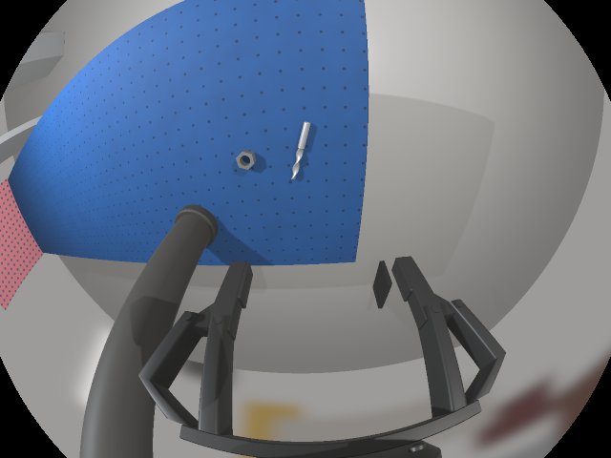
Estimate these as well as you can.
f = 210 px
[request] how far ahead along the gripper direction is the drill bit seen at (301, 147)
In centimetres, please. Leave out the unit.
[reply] 21
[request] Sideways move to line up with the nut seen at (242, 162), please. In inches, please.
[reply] left 4
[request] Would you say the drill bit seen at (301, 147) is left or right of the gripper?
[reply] left
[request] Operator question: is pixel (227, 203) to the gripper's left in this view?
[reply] Yes
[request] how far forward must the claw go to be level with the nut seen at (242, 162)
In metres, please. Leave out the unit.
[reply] 0.22
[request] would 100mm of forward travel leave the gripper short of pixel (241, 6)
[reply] Yes
